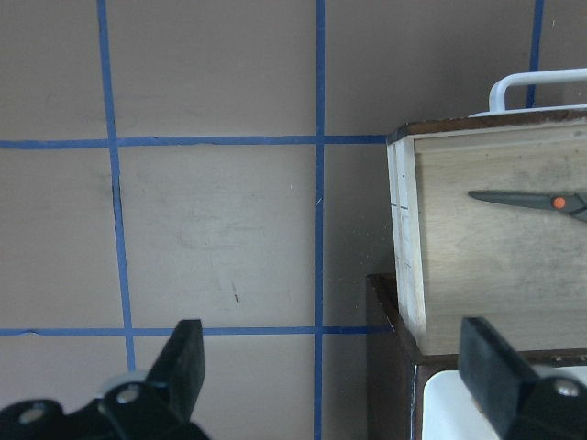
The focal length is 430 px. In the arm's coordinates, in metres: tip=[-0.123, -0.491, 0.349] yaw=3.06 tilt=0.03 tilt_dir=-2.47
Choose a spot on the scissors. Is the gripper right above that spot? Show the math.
Scissors: at (571, 203)
Spot straight below the gripper: (311, 196)
Error right in the picture ≈ 0.232 m
Error up in the picture ≈ 0.005 m
Picture right, in the arm's axes = (cos(yaw), sin(yaw)) = (cos(3.06), sin(3.06)) = (-0.997, 0.082)
Picture up, in the arm's axes = (-sin(yaw), cos(yaw)) = (-0.082, -0.997)
Move = error right × picture right + error up × picture up = 0.232 × (-0.997, 0.082) + 0.005 × (-0.082, -0.997) = (-0.232, 0.014) m
Target = tip + move = (-0.123, -0.491) + (-0.232, 0.014) = (-0.355, -0.477) m
Distance to move = √((-0.232)² + 0.014²) = 0.232 m
Lined up (within 0.02 m)? 0.232 ≥ 0.02, so no
